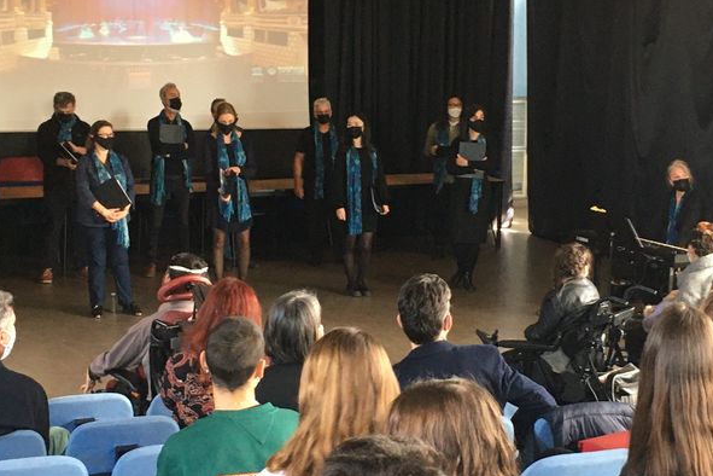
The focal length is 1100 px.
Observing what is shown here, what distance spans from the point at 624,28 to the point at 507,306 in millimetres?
3664

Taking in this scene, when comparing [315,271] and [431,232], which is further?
[431,232]

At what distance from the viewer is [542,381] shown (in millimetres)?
5511

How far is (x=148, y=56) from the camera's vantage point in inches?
418

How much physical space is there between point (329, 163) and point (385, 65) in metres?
2.20

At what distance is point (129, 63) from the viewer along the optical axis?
1056 centimetres

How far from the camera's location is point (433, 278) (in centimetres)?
402

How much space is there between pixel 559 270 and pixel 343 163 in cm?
322

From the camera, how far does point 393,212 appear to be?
39.4 ft

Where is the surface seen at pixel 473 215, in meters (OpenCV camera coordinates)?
(0.94, -0.18, 8.89)

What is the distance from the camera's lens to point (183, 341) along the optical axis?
12.9 feet

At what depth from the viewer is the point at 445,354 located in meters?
3.73

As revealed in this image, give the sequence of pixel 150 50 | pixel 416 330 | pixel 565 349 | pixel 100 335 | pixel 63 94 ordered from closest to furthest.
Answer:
pixel 416 330, pixel 565 349, pixel 100 335, pixel 63 94, pixel 150 50

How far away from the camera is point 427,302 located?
12.6 feet

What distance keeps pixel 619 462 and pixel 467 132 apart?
608cm

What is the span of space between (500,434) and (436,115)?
10.3 meters

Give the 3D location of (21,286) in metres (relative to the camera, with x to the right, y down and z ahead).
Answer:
(-2.75, 0.40, 9.02)

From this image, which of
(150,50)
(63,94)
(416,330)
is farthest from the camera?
(150,50)

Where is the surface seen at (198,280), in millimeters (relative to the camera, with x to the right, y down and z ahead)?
(-728, 197, 5075)

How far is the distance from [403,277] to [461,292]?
917 mm

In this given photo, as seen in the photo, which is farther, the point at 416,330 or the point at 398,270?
the point at 398,270

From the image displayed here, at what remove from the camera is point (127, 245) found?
25.7 feet

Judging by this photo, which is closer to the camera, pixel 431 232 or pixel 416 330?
pixel 416 330
